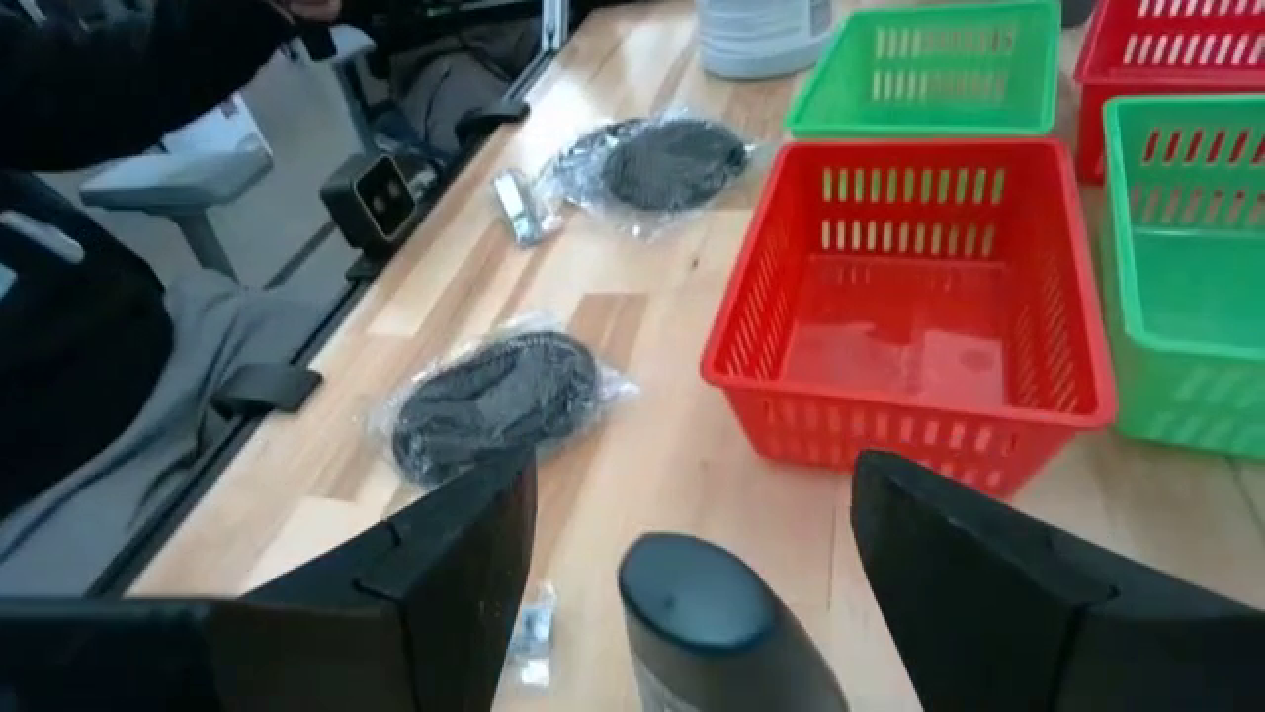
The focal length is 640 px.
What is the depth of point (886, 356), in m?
0.27
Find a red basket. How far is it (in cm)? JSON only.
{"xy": [906, 343], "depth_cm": 27.1}
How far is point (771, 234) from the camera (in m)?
0.27
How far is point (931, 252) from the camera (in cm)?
30.0
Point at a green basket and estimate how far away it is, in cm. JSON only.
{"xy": [1182, 220], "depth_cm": 27.9}
